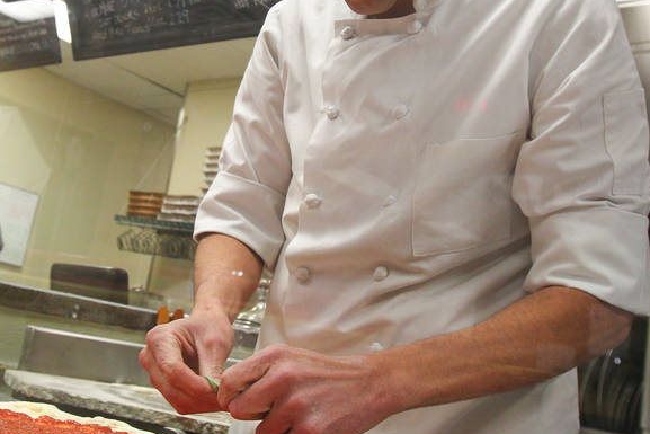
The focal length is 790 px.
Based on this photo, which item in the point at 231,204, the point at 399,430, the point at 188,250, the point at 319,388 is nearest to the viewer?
the point at 319,388

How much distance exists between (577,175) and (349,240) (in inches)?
13.6

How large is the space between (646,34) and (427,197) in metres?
0.47

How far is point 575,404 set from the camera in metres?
1.28

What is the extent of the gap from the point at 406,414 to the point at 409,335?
0.11m

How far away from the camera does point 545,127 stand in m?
1.20

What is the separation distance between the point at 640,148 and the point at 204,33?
98cm

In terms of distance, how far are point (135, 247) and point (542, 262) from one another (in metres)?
1.55

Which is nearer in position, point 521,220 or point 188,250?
point 521,220

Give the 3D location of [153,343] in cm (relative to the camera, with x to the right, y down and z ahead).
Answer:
(-26, 19, 118)

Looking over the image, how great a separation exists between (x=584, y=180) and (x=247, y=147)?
0.61 metres

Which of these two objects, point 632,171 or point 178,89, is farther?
point 178,89

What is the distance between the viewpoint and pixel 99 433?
1290mm

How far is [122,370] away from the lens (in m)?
1.82

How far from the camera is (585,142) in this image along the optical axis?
1.18m

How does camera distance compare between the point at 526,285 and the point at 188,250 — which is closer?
the point at 526,285

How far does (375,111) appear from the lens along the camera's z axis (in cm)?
131

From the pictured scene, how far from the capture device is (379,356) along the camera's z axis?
3.52 feet

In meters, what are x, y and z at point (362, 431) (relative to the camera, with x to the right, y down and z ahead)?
(0.04, 0.27, 1.05)

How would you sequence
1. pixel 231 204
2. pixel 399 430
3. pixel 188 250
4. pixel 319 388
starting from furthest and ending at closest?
pixel 188 250 > pixel 231 204 > pixel 399 430 > pixel 319 388

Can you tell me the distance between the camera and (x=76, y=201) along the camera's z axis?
2.58 meters

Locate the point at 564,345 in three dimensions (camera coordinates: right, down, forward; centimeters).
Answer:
(31, 17, 113)

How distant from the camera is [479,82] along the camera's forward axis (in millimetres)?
1262
